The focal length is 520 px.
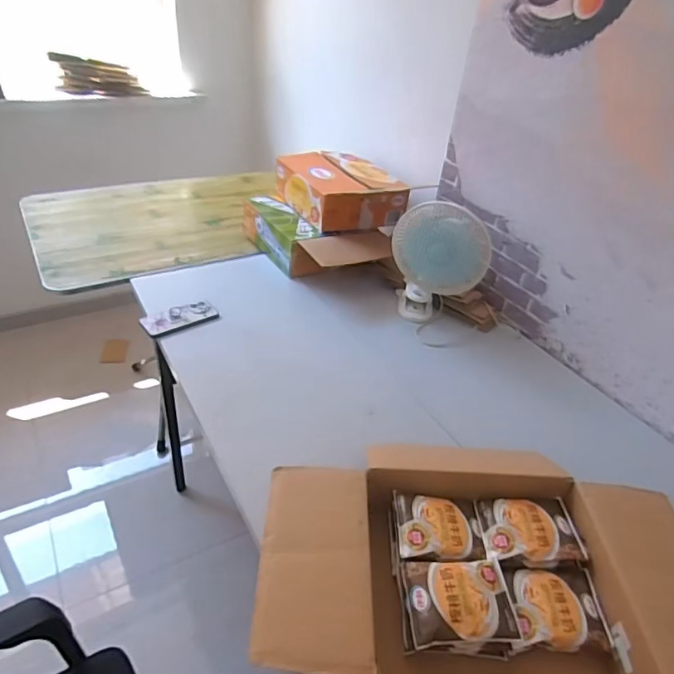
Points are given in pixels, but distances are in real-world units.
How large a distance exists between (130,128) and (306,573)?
7.064ft

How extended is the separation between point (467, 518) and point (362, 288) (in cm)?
71.9

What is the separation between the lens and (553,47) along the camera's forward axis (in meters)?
1.025

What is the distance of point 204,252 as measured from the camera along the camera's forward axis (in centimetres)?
144.2

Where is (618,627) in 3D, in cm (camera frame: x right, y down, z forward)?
(34.4, 35.5, 63.6)

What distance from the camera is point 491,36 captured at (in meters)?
1.130

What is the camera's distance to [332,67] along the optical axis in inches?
61.57

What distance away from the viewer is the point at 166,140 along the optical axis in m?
2.291

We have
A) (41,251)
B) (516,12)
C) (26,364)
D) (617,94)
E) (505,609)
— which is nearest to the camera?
(505,609)

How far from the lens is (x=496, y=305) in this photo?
1.306 meters

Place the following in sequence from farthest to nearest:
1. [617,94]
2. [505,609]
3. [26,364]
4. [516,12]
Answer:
[26,364], [516,12], [617,94], [505,609]

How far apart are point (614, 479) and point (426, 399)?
413 millimetres

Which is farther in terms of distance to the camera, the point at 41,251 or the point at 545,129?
the point at 41,251

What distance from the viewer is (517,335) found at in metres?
1.270

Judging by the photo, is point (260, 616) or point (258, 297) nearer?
point (260, 616)

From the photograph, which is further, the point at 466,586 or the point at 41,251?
the point at 41,251

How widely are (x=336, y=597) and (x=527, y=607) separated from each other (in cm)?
25.9

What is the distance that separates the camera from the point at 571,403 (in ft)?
3.690

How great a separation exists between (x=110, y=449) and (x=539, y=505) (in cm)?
175.1

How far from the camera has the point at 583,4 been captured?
3.109ft

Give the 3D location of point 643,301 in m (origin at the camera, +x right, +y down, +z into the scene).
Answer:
(0.592, -0.068, 1.001)

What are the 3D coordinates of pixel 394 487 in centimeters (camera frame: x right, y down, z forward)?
(8.5, 22.1, 76.2)

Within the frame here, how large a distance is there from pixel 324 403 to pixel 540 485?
1.387 feet
